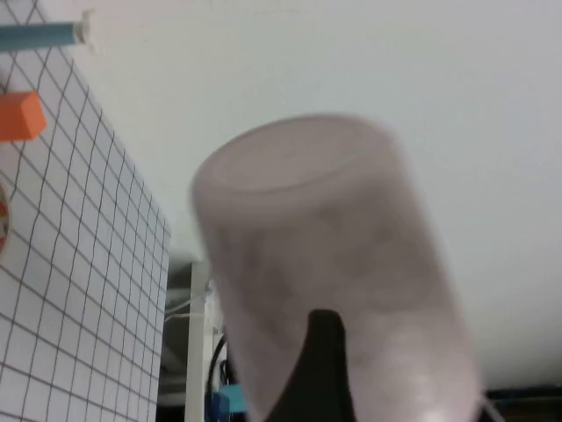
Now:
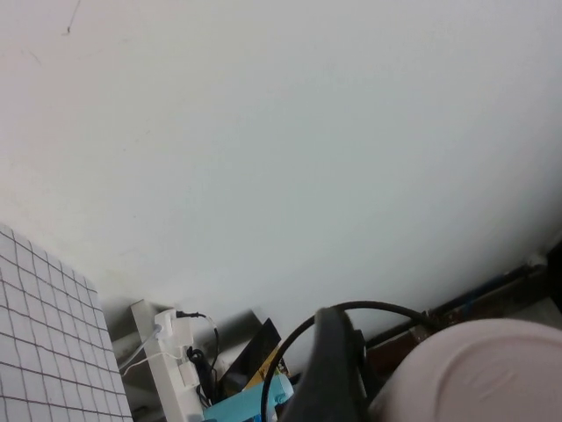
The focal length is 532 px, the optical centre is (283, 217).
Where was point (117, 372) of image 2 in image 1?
[163, 313]
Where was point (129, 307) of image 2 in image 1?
[191, 263]
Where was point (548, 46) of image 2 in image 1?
out of view
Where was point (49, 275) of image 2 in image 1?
[139, 201]
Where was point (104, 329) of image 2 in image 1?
[165, 270]
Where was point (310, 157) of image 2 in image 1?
[412, 181]
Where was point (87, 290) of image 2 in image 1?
[164, 231]
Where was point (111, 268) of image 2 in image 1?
[192, 218]
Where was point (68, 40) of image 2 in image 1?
out of view
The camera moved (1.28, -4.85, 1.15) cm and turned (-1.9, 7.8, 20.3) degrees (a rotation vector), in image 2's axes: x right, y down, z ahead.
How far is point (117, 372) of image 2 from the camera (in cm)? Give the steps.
Same point in image 1: (163, 313)
Lens distortion: small
Corrected for the turn = (163, 313) rotated by (1.9, -7.8, -20.3) degrees = (126, 348)
Disparity in y = 348 - 372 = -24 px
Pixels from centre = 348 - 217 = 131 px
Depth = (focal length * move down - pixels from centre * move ahead) / disparity = (532 * (-4.85) - 131 * 1.15) / (-24) = (-2580.2 - 150.65) / (-24) = -2730.85 / (-24) = 113.8 cm
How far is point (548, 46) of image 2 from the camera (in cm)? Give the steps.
Same point in image 1: out of view, so can't triangulate
Estimated depth ~ 117.7 cm
